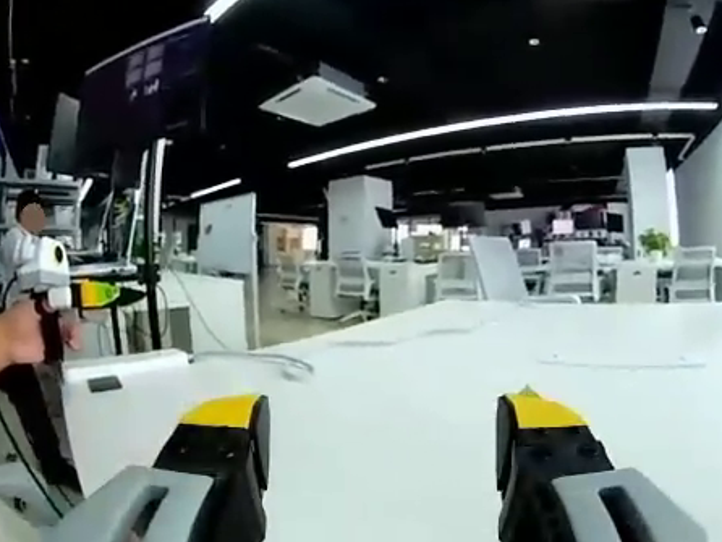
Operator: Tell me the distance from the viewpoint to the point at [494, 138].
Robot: About 434.6 cm.
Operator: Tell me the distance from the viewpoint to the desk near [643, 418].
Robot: About 24.7 cm.
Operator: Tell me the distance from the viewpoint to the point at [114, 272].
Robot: About 73.4 cm.
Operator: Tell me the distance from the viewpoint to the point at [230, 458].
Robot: About 7.3 cm.
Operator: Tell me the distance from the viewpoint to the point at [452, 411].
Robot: About 35.8 cm.
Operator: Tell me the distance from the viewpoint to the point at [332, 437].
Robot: About 30.9 cm.
